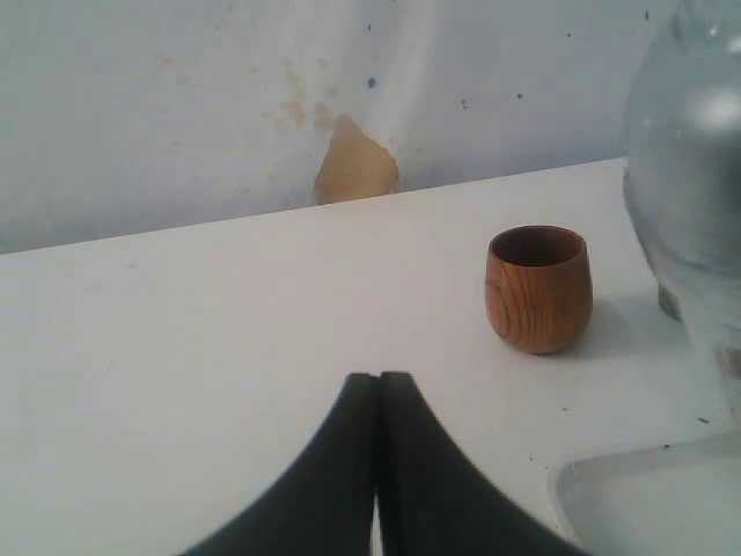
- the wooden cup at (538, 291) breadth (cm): 7.1
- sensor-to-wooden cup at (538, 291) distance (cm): 37.8
